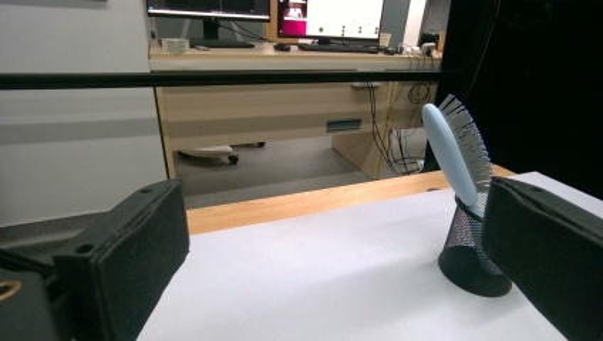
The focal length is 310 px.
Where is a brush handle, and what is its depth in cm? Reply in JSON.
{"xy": [440, 135], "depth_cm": 29.1}
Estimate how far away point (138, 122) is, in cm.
126.5
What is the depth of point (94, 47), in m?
1.112
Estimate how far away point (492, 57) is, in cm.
135.9
